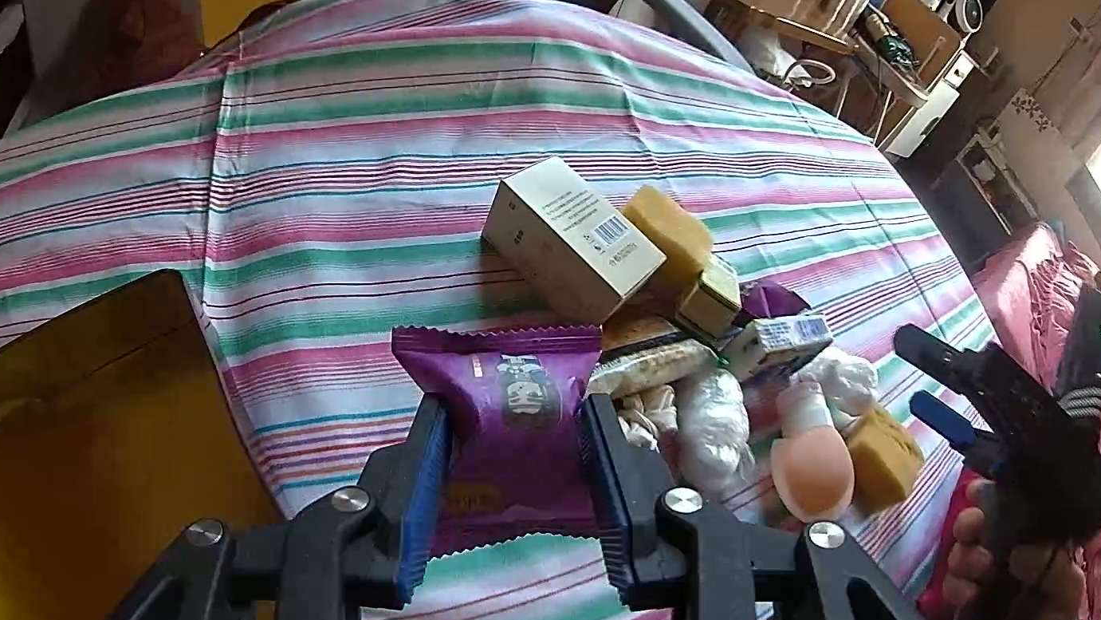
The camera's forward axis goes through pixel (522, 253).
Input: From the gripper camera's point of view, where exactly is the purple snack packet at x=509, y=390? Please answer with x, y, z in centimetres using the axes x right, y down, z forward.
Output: (-0.1, 2.4, 10.3)
